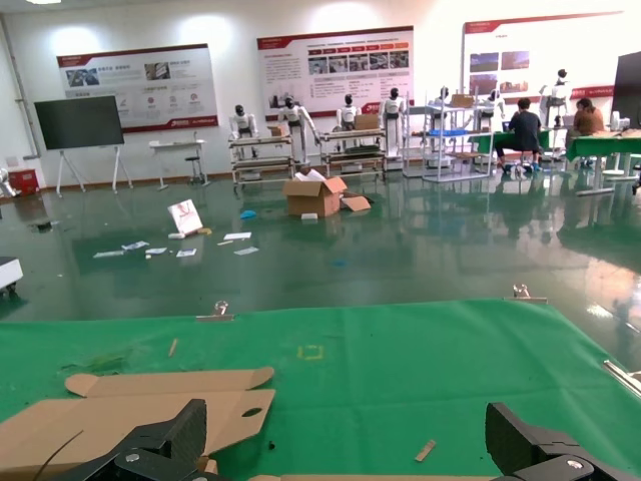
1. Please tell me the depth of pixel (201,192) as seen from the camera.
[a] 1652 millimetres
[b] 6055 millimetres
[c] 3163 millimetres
b
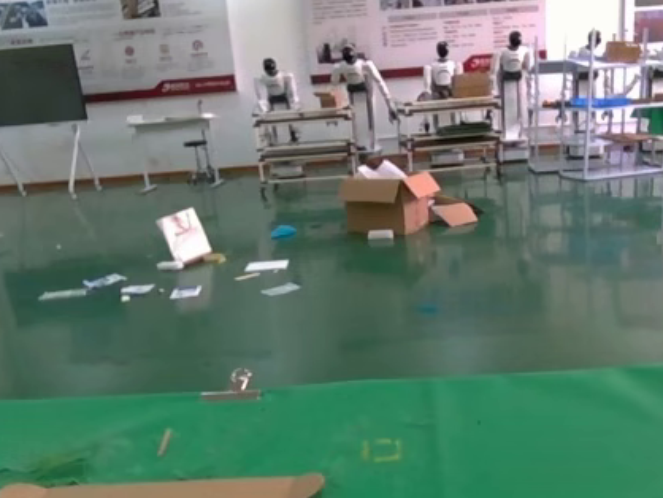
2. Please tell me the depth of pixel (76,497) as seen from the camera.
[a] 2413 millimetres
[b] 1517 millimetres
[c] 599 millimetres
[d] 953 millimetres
c
